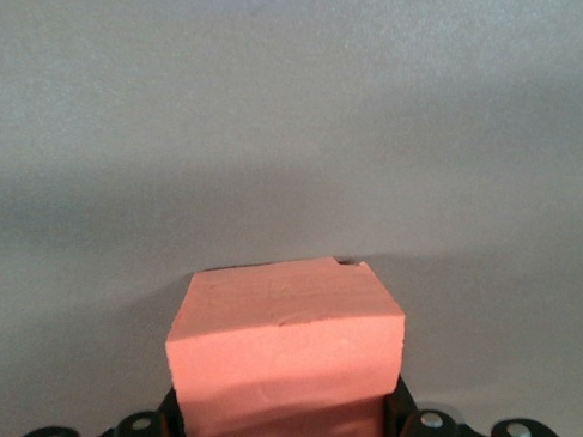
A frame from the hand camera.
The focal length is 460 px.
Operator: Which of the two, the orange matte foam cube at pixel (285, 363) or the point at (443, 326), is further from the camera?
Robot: The point at (443, 326)
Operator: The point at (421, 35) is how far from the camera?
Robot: 15.6 cm
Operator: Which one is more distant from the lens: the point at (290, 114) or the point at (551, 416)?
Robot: The point at (551, 416)
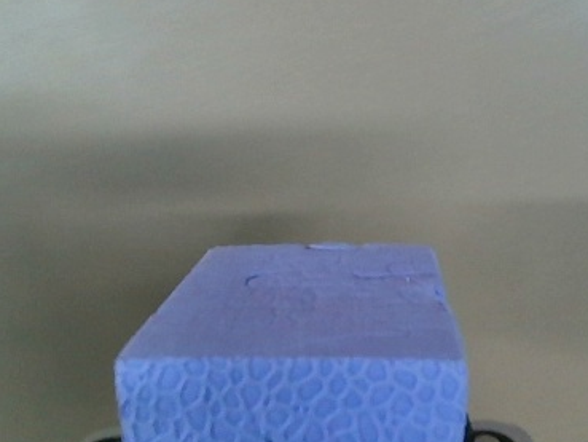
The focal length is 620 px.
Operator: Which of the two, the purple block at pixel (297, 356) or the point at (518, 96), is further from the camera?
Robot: The point at (518, 96)
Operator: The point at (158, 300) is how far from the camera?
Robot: 31.6 cm
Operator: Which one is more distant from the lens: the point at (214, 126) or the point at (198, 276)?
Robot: The point at (214, 126)
